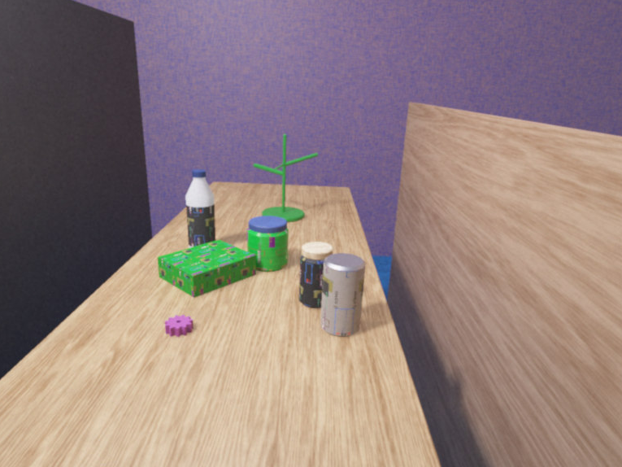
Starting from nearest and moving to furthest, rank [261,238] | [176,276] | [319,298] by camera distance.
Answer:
[319,298]
[176,276]
[261,238]

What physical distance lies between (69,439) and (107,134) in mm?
1137

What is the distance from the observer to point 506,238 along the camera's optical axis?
77.3 centimetres

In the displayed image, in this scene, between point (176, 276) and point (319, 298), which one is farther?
point (176, 276)

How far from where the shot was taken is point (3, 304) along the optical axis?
0.946 m

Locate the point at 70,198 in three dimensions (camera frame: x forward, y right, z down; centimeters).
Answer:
(119.1, -66.4, -9.5)

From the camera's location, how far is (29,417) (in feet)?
1.648

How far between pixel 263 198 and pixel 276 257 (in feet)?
2.093

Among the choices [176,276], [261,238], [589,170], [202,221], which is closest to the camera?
[589,170]

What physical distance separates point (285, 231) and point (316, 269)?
194mm

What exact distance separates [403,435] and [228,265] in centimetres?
46.7

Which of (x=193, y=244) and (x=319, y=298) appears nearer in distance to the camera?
(x=319, y=298)

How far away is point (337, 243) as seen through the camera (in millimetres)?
1102

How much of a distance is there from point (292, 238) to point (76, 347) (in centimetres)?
59.2

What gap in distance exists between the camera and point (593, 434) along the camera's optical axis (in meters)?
0.521

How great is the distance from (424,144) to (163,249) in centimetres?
85.9

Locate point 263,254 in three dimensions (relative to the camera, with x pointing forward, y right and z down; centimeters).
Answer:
(89.9, -10.0, 4.4)

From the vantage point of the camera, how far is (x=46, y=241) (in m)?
1.092

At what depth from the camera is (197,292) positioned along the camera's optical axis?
79.8 cm

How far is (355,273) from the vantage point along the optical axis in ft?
2.146

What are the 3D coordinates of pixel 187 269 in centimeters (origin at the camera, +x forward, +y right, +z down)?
(80.3, -23.1, 6.8)

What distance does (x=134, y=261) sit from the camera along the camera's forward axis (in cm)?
94.3
